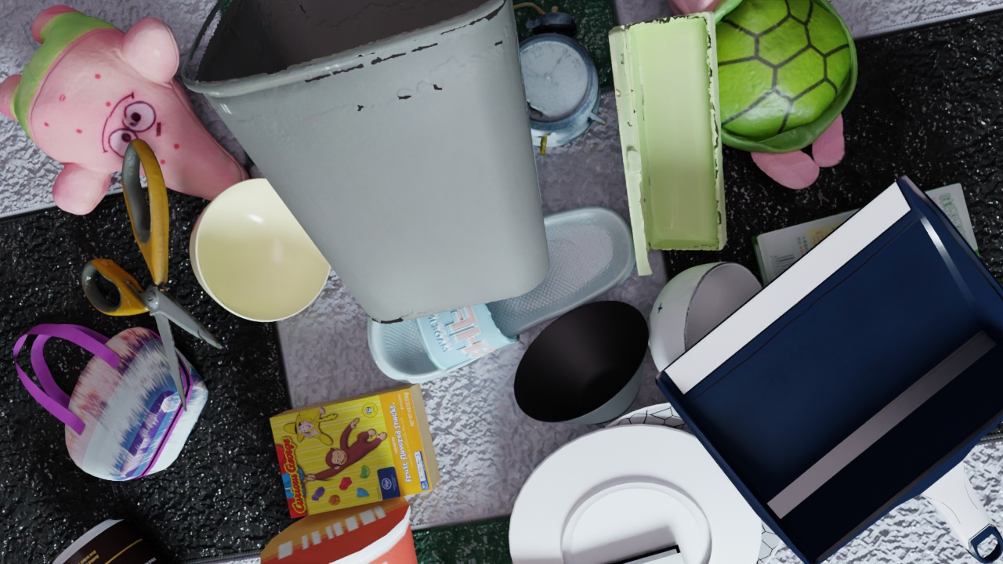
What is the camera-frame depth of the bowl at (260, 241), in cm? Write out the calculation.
Edges: (213, 200), (297, 314)
True span parallel to the image plane: about 12.3 cm
Span in the image = sqrt((297 - 213)^2 + (314 - 200)^2) = 142 px
Focal length: about 720 px
Depth = focal length * true span / span in the image = 720 * 12.3 / 142 = 62.4 cm
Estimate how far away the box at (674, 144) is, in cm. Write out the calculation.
Edges: (661, 19), (686, 250)
True span parallel to the image plane: about 18.1 cm
Span in the image = sqrt((686 - 661)^2 + (250 - 19)^2) = 232 px
Depth = focal length * true span / span in the image = 720 * 18.1 / 232 = 56.2 cm
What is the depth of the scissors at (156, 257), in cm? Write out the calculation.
Edges: (134, 140), (185, 406)
True span parallel to the image plane: about 22.3 cm
Span in the image = sqrt((185 - 134)^2 + (406 - 140)^2) = 271 px
Depth = focal length * true span / span in the image = 720 * 22.3 / 271 = 59.2 cm
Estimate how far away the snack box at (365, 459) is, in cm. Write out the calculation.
Edges: (279, 467), (430, 434)
True span parallel to the image plane: about 13.6 cm
Span in the image = sqrt((430 - 279)^2 + (467 - 434)^2) = 155 px
Depth = focal length * true span / span in the image = 720 * 13.6 / 155 = 63.2 cm
